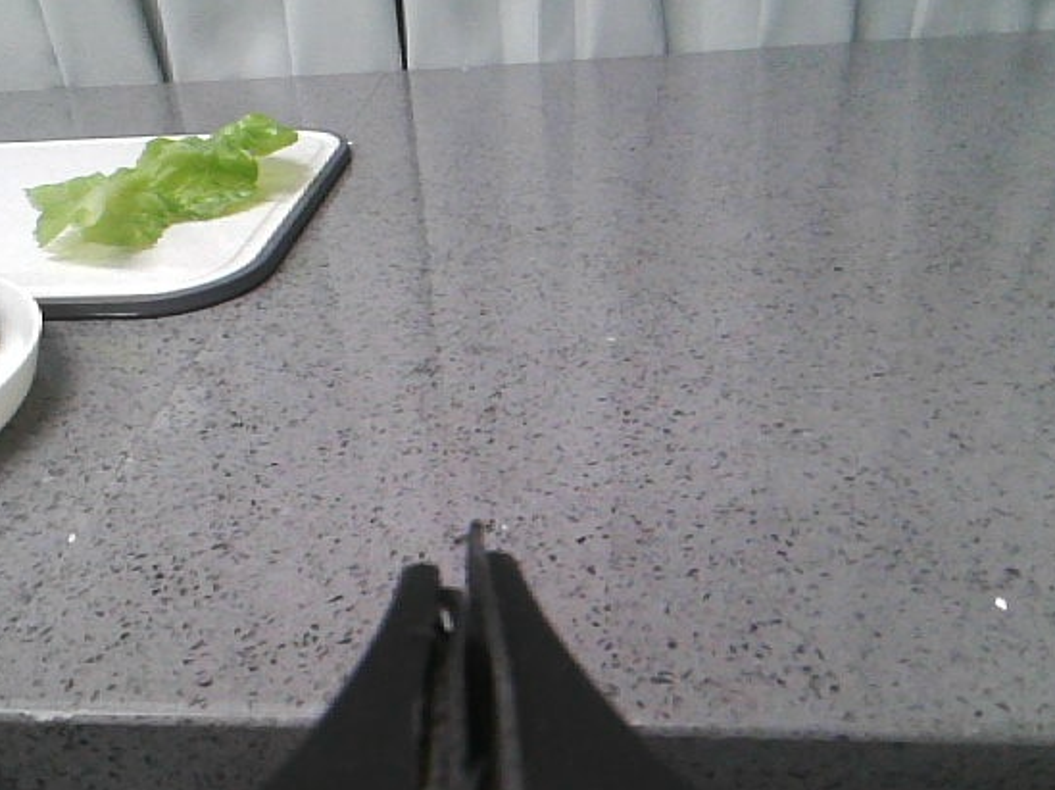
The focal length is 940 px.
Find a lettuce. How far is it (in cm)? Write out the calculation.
Position in the image: (183, 179)
Opposite edges: (36, 238), (296, 136)
Apparent span = √((296 − 36)² + (238 − 136)²) = 279 px
Real span ≈ 13.5 cm
Distance from the camera = focal length × real span ÷ apparent span = 940 × 13.5 ÷ 279 = 45.5 cm
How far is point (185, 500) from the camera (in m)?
0.267
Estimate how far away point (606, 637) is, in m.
0.210
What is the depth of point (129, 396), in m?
0.322
